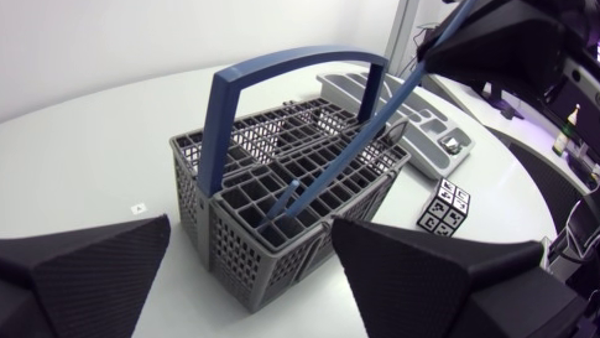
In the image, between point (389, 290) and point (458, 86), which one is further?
point (458, 86)

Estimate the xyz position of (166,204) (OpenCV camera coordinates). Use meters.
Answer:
(-0.164, 0.047, 0.319)

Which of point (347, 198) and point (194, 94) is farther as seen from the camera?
point (194, 94)

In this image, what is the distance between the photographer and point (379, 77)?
301mm

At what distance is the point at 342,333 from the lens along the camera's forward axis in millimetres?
250

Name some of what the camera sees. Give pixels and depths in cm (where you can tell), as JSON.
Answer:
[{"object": "slim blue utensil", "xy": [384, 115], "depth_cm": 13.3}, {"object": "blue handle", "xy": [281, 66], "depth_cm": 16.7}, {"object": "basket", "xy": [287, 201]}]

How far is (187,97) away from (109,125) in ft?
0.588

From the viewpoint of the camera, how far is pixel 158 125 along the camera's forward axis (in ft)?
1.438

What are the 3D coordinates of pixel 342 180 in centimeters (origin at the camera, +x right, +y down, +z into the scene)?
(3.7, 1.0, 24.5)

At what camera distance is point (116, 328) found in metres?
0.057

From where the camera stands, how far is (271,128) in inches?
11.33

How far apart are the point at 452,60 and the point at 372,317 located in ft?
0.369

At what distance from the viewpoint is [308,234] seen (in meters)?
0.193

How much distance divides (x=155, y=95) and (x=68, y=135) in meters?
0.207

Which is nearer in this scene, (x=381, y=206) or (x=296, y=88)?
(x=381, y=206)

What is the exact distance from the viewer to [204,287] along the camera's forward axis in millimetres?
253

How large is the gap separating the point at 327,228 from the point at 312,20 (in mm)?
868

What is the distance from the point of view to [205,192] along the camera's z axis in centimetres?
18.9
